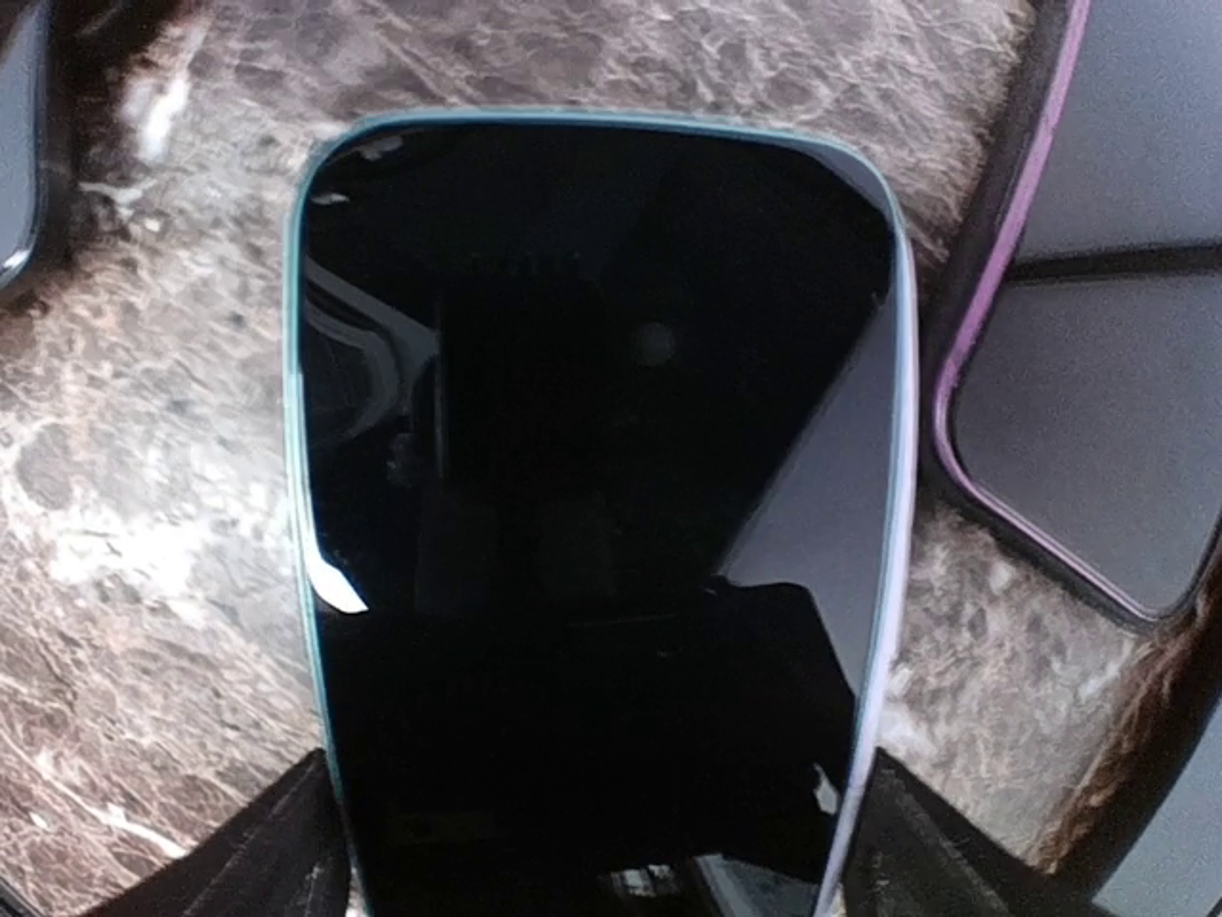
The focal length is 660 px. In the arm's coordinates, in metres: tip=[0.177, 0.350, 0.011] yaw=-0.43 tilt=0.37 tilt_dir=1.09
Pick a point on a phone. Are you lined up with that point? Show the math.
Phone: at (1075, 419)
Spot straight below the gripper: (595, 792)
Error right in the picture ≈ 0.069 m
Error up in the picture ≈ 0.059 m
Picture right, in the arm's axes = (cos(yaw), sin(yaw)) = (cos(-0.43), sin(-0.43)) = (0.909, -0.417)
Picture up, in the arm's axes = (-sin(yaw), cos(yaw)) = (0.417, 0.909)
Move = error right · picture right + error up · picture up = 0.069 · (0.909, -0.417) + 0.059 · (0.417, 0.909) = (0.087, 0.025) m
New position = tip + move = (0.177, 0.350) + (0.087, 0.025) = (0.264, 0.375) m
Length of the move = √(0.087² + 0.025²) = 0.091 m
Lined up (within 0.02 m)? 0.091 ≥ 0.02, so no
